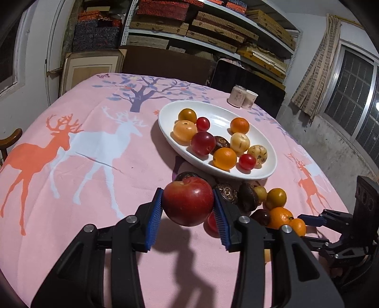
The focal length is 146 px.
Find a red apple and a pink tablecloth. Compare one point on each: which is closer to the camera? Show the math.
Red apple: pixel (189, 200), depth: about 9.7 cm
Pink tablecloth: pixel (99, 180), depth: about 15.6 cm
Compare the depths: 9.7 < 15.6
Closer to the camera: red apple
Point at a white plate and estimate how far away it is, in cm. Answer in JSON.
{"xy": [270, 169], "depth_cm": 23.7}
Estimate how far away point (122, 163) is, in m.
0.191
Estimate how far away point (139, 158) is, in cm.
20.8
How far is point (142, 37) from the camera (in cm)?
97.9
